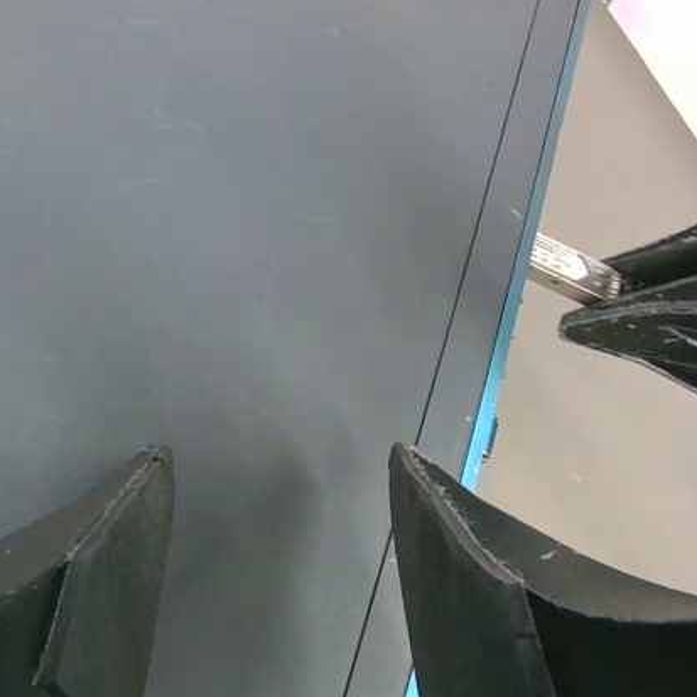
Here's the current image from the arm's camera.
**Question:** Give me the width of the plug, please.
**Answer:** Roughly 0.015 m.

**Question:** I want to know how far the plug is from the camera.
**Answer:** 0.217 m or so.

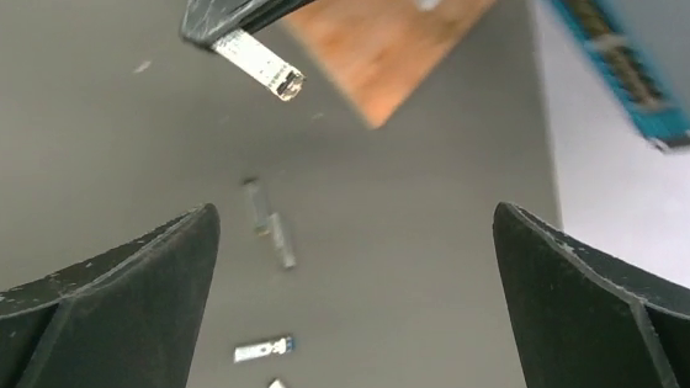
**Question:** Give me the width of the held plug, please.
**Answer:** Roughly 0.014 m.

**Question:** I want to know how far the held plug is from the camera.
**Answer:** 0.203 m or so.

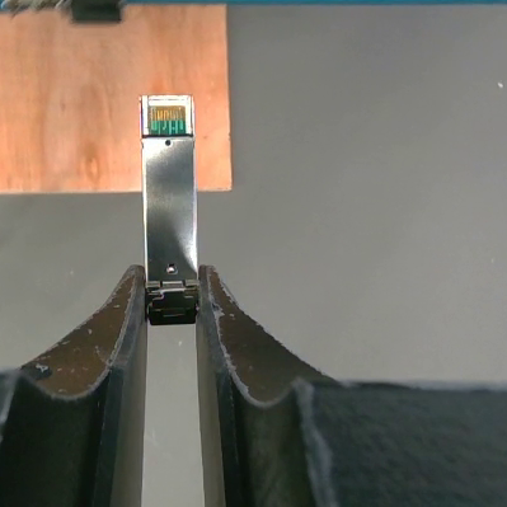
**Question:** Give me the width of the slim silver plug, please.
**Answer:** Roughly 0.013 m.

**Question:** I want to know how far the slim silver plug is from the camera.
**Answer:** 0.127 m or so.

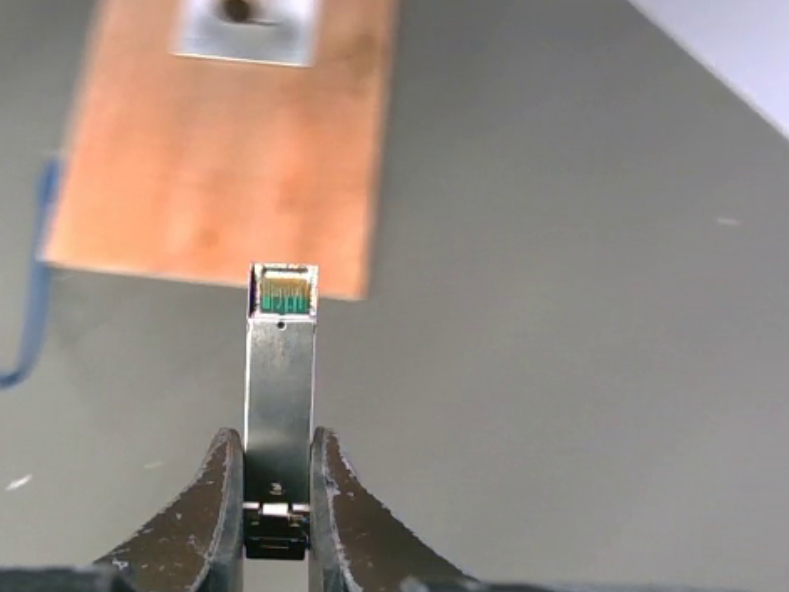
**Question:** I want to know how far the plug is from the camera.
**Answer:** 0.131 m or so.

